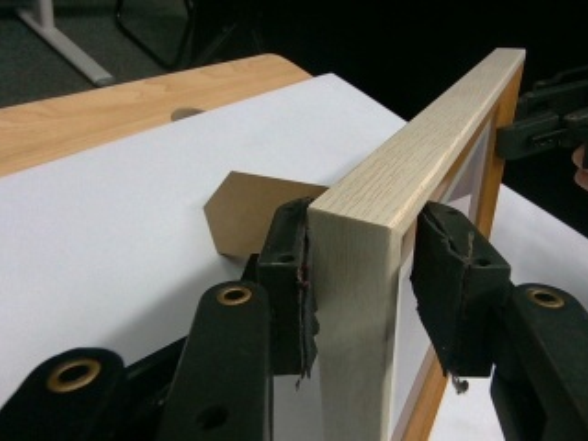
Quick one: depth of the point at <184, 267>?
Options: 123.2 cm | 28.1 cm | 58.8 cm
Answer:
28.1 cm
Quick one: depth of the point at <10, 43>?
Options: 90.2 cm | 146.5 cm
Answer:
146.5 cm
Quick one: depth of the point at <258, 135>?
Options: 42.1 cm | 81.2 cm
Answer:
42.1 cm
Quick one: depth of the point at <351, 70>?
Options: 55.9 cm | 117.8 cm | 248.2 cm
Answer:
117.8 cm
